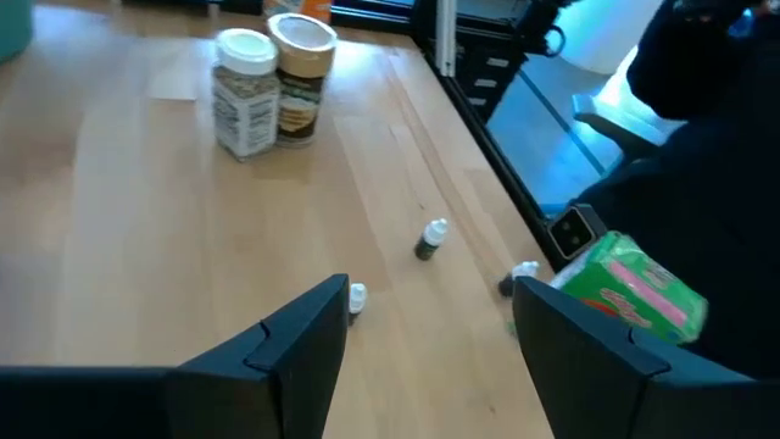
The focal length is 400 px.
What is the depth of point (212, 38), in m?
0.479
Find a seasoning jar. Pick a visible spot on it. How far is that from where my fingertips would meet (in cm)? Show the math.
Where the fingertips would meet: at (430, 292), depth ≈ 11.0 cm
Seasoning jar: at (248, 87), depth ≈ 31.6 cm
Ahead = object depth - fingertip depth = 31.6 - 11.0 = 20.6 cm
Right of the fingertips ≈ -12.7 cm
Down from the fingertips ≈ -12.9 cm
Straight-line distance = sqrt(ahead^2 + right^2 + down^2) = sqrt(20.6^2 + (-12.7)^2 + (-12.9)^2) = 27.4 cm
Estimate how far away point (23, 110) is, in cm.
33.6
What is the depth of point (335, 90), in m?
0.492
